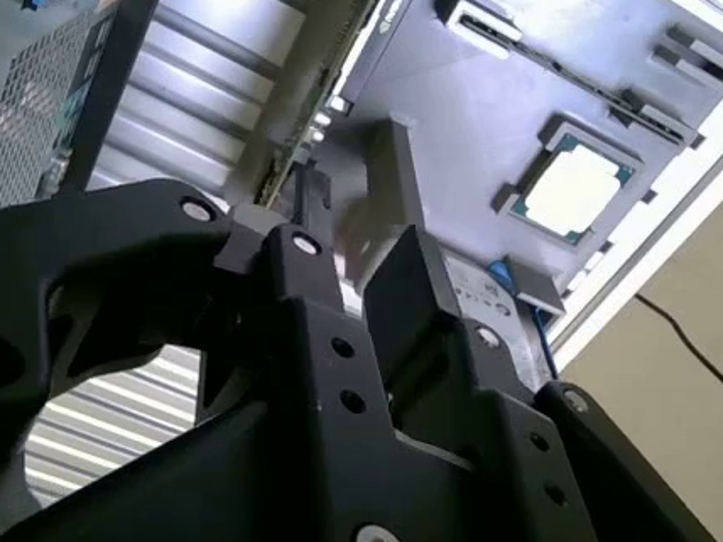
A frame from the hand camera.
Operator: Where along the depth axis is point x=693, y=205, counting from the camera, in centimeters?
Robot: As far as I can tell, point x=693, y=205 is 40.1 cm from the camera.
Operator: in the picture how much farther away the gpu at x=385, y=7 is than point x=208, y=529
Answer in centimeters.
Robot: The extra depth of the gpu at x=385, y=7 over point x=208, y=529 is 19.4 cm.
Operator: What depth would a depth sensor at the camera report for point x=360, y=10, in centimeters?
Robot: As far as I can tell, point x=360, y=10 is 26.9 cm from the camera.
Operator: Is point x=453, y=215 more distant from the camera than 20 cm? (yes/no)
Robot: Yes.
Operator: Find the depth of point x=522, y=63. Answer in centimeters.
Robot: Point x=522, y=63 has a depth from the camera of 34.5 cm.
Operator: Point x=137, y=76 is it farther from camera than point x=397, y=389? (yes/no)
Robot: Yes.
